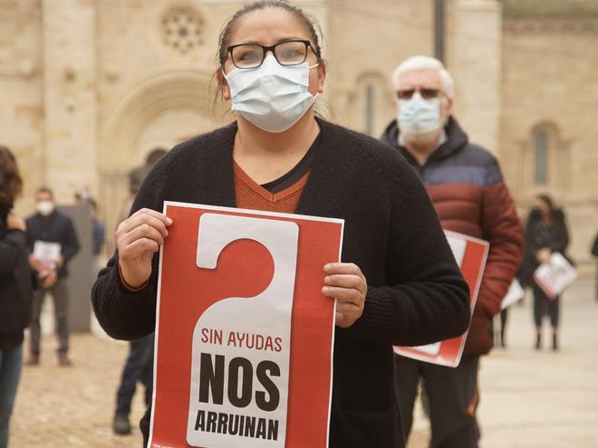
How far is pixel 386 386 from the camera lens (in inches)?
111

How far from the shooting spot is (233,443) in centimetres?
273

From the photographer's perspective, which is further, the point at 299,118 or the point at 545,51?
the point at 545,51

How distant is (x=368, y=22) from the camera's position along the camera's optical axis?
30.6 meters

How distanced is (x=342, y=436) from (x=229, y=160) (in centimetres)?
79

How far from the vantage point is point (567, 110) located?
33.3 metres

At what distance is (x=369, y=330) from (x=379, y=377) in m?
0.16

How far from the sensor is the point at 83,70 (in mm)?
28807

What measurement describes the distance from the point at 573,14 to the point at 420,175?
96.4ft

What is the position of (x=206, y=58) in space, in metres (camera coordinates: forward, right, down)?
(30.20, -2.67, -4.77)

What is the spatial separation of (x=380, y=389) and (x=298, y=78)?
2.82ft

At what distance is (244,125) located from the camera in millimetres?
2897

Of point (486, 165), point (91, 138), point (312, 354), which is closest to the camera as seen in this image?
point (312, 354)

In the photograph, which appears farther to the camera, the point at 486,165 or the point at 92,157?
the point at 92,157

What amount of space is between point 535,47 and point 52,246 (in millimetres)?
23893

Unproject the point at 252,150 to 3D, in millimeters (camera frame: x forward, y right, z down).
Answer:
(2871, -127, -200)

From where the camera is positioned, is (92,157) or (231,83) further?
(92,157)

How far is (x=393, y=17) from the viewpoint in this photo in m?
30.7

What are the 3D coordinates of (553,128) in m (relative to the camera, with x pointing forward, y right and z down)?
(33.65, 8.10, -3.06)

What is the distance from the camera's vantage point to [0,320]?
548 cm

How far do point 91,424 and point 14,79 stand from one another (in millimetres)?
22734

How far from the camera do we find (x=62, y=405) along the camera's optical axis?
942 cm

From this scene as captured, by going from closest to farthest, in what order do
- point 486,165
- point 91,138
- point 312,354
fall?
point 312,354, point 486,165, point 91,138
